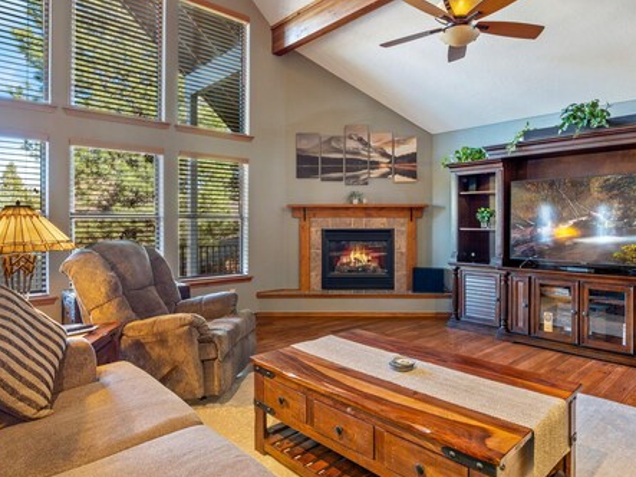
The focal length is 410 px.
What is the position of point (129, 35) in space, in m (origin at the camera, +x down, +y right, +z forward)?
(-2.08, -1.90, 4.29)

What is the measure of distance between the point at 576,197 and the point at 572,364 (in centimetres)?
161

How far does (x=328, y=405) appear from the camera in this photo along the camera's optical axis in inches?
75.0

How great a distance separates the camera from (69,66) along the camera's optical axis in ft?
12.9

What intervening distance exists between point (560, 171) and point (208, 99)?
13.4 ft

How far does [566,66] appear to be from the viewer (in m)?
3.76

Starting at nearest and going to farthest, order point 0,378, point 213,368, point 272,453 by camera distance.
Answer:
point 0,378
point 272,453
point 213,368

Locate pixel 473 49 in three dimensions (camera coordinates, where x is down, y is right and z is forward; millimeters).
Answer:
(-1917, 1580, 3955)

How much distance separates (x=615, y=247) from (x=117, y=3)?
5.44 m

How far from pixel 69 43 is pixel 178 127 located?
45.6 inches

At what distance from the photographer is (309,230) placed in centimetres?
558

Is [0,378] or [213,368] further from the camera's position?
[213,368]

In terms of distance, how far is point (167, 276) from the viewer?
3611 millimetres

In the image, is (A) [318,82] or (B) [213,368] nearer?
(B) [213,368]

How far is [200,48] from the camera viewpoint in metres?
4.79

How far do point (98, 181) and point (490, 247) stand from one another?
4.46 meters

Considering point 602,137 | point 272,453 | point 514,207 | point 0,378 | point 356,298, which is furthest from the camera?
point 356,298

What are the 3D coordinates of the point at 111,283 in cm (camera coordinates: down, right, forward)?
(31, -141, 297)

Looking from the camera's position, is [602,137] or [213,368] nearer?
[213,368]

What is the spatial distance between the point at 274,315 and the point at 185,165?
83.2 inches

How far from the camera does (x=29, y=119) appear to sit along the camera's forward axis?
373 centimetres

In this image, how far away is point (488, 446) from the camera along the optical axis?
1354 mm

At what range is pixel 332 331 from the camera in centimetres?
474
